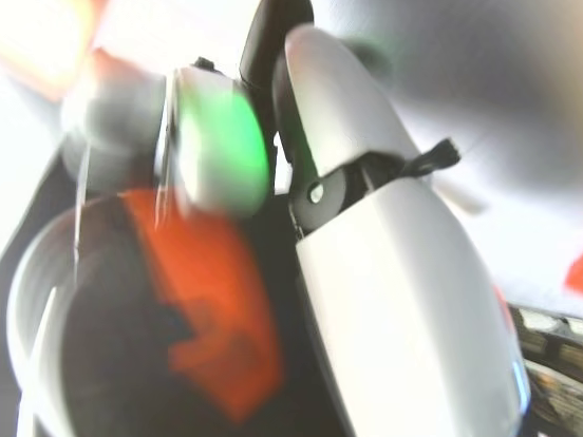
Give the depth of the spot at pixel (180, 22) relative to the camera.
14 centimeters
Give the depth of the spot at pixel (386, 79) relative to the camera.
12 centimeters
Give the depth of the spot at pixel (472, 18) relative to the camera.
9 centimeters
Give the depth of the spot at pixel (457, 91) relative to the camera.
11 centimeters
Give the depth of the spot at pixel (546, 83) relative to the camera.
9 centimeters
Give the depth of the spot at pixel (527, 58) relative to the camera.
9 centimeters
